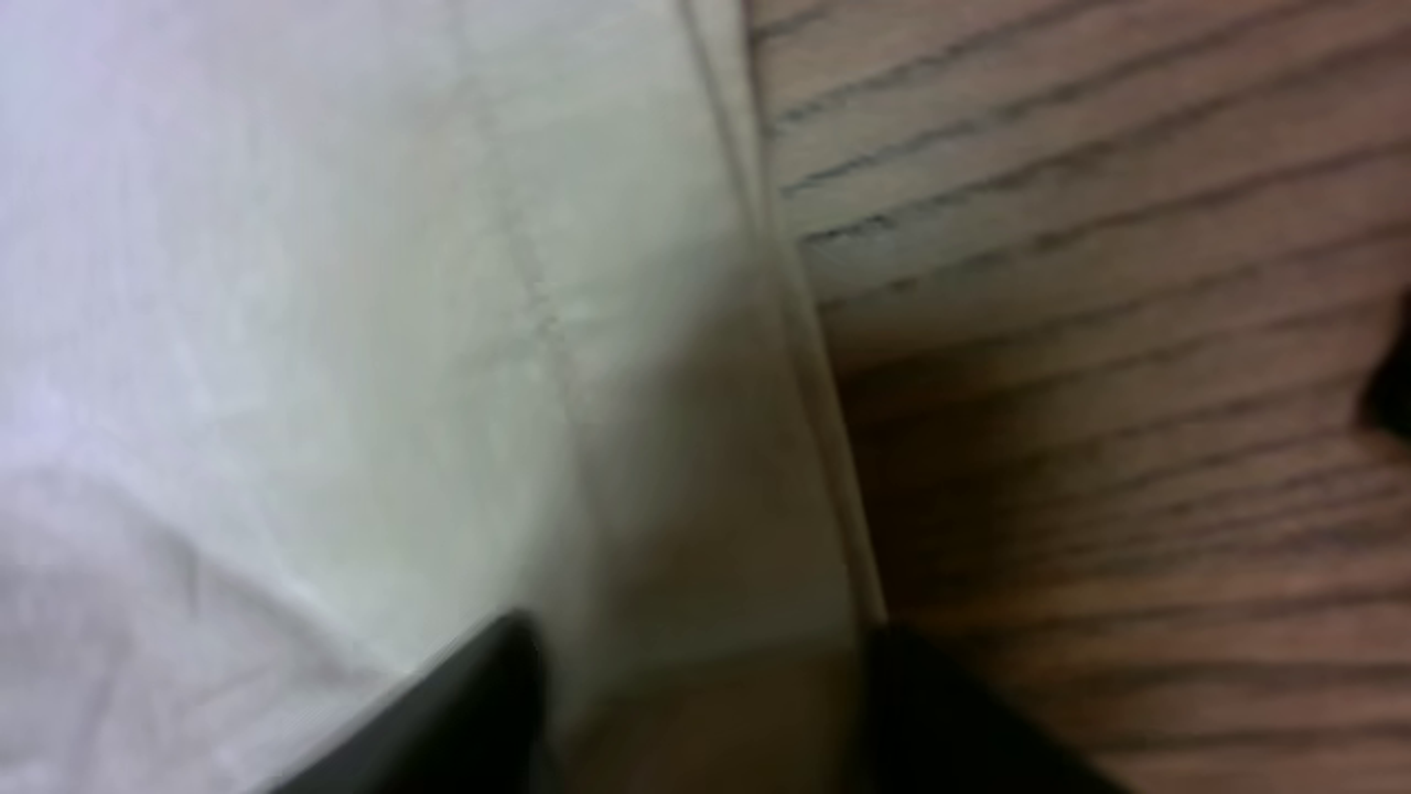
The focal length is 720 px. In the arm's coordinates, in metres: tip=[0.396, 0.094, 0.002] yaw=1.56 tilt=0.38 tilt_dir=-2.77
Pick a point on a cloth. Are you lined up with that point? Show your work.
Cloth: pixel (413, 382)
Spot straight below the gripper: (706, 633)
Error right in the picture ≈ -0.045 m
Error up in the picture ≈ 0.035 m
Picture right, in the arm's axes = (cos(yaw), sin(yaw)) = (cos(1.56), sin(1.56)) = (0.011, 1.000)
Picture up, in the arm's axes = (-sin(yaw), cos(yaw)) = (-1.000, 0.011)
Move = error right * picture right + error up * picture up = -0.045 * (0.011, 1.000) + 0.035 * (-1.000, 0.011) = (-0.035, -0.045) m
Goal = tip + move = (0.396, 0.094) + (-0.035, -0.045) = (0.361, 0.049) m
Distance to move = sqrt((-0.035)^2 + (-0.045)^2) = 0.057 m
Lined up (within 0.02 m)? 0.057 >= 0.02, so no
